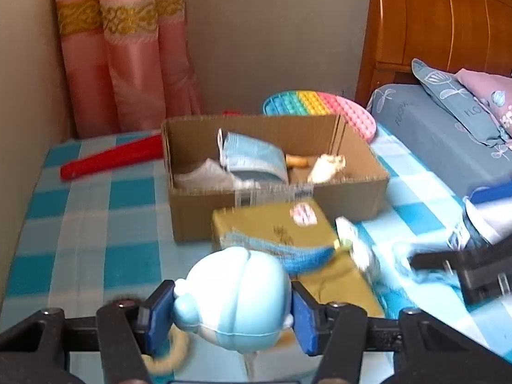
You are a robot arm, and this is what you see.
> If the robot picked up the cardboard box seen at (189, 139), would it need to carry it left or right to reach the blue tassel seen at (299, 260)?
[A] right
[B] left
A
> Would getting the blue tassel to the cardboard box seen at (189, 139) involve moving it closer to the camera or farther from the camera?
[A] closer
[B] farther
B
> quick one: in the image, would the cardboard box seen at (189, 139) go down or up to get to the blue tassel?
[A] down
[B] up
A
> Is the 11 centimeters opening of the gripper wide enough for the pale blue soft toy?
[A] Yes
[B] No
A
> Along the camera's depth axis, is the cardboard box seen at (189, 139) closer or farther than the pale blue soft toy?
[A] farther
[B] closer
A
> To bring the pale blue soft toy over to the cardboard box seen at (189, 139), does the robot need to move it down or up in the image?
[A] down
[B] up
B
